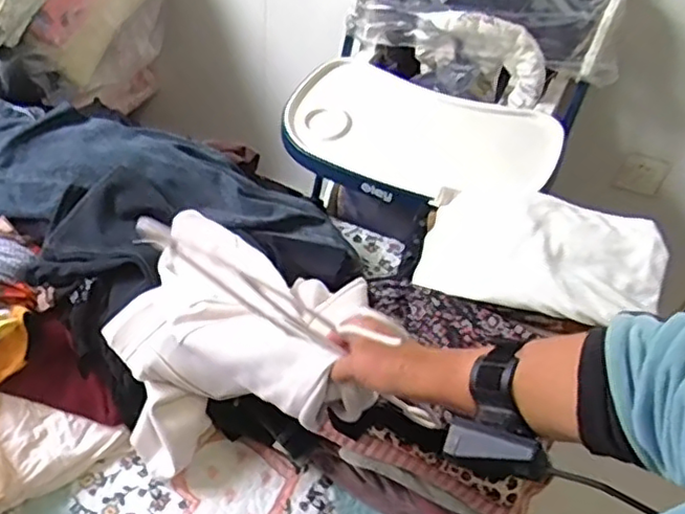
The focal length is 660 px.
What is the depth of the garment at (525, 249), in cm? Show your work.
Opposite edges: (430, 230), (664, 280)
Real size ≈ 34.5 cm
Size in pixels = sqrt((664 - 430)^2 + (280 - 230)^2) = 239 px
Depth = focal length * real size / size in pixels = 660 * 34.5 / 239 = 95.3 cm
